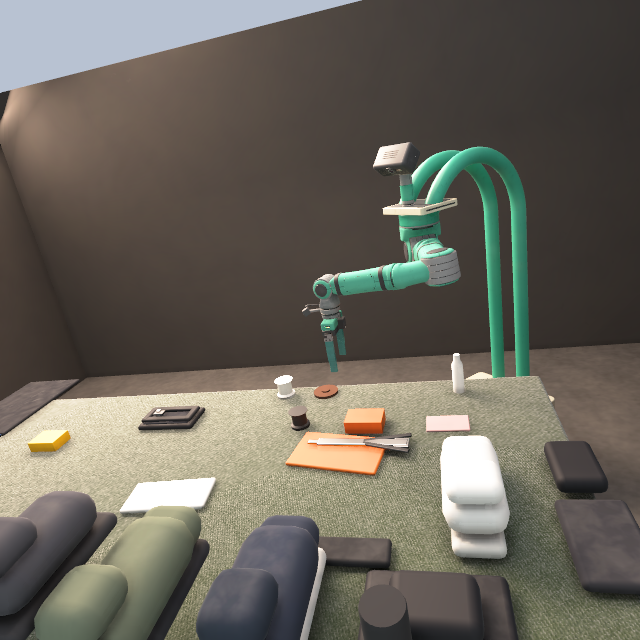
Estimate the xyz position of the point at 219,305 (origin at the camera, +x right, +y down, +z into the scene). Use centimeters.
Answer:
(-84.7, -12.2, 399.4)

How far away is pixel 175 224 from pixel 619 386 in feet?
10.995

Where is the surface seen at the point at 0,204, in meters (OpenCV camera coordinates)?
(-2.576, -0.931, 3.823)

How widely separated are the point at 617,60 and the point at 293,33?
200.7 centimetres

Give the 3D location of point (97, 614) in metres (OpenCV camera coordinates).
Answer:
(-0.347, 0.460, 0.740)

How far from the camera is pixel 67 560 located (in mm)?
850

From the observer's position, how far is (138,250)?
396.3 centimetres

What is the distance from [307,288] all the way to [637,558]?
2.989 meters

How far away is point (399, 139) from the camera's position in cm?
324.0

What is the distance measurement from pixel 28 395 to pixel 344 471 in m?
1.828

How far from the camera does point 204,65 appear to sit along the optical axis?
3.325 m

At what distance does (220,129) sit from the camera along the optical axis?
3463mm

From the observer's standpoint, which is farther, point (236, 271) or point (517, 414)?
point (236, 271)

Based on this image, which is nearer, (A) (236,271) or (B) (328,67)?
(B) (328,67)

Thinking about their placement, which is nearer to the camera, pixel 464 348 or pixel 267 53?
pixel 267 53

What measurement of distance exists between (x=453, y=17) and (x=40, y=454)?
10.653 feet

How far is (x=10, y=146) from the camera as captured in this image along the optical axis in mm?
3858

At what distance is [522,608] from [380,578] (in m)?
0.287

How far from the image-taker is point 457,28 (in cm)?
294.2

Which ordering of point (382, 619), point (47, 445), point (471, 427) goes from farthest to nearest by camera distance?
point (47, 445) > point (471, 427) > point (382, 619)

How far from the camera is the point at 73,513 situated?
865 mm

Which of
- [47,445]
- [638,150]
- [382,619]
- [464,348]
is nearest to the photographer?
[382,619]

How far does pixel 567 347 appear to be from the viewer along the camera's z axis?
351.9cm
